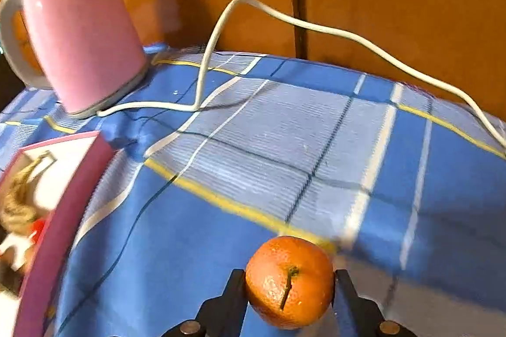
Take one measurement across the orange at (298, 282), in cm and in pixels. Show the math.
Real size ≈ 3.6 cm
Endpoints: (244, 282), (333, 282)
Size in the image = 333 - 244 = 89 px
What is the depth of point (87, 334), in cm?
11.9
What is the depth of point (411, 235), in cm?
15.9
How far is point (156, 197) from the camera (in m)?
0.181
